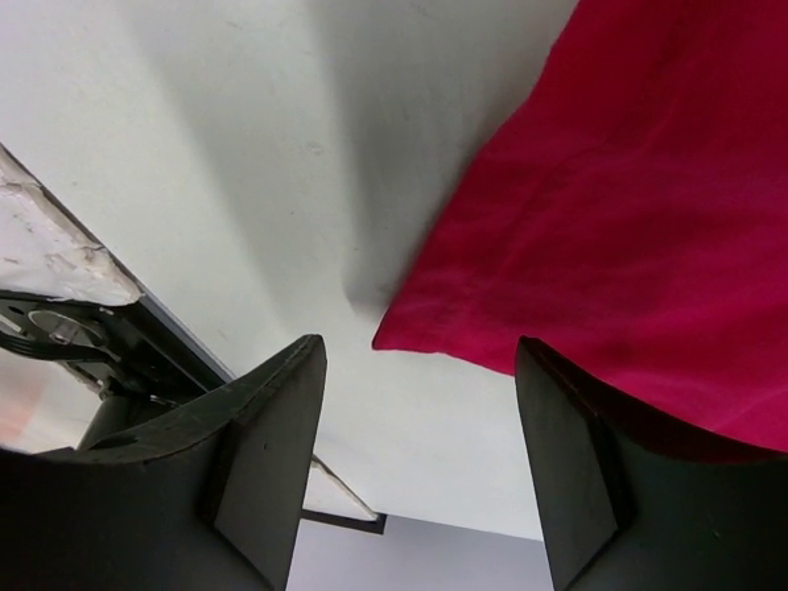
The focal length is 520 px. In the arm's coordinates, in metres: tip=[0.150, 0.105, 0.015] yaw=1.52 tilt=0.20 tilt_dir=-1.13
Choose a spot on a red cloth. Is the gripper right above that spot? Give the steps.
Red cloth: at (647, 224)
Going straight down, the gripper lands at: (424, 311)
Gap right in the picture ≈ 0.048 m
Gap up in the picture ≈ 0.049 m
Picture right, in the arm's axes = (cos(yaw), sin(yaw)) = (cos(1.52), sin(1.52)) = (0.051, 0.999)
Picture up, in the arm's axes = (-sin(yaw), cos(yaw)) = (-0.999, 0.051)
Move = gap right * picture right + gap up * picture up = 0.048 * (0.051, 0.999) + 0.049 * (-0.999, 0.051) = (-0.047, 0.050) m
Target = tip + move = (0.150, 0.105) + (-0.047, 0.050) = (0.103, 0.155) m
Length of the move = sqrt((-0.047)^2 + 0.050^2) = 0.069 m
Lined up (within 0.02 m)? 0.069 >= 0.02, so no
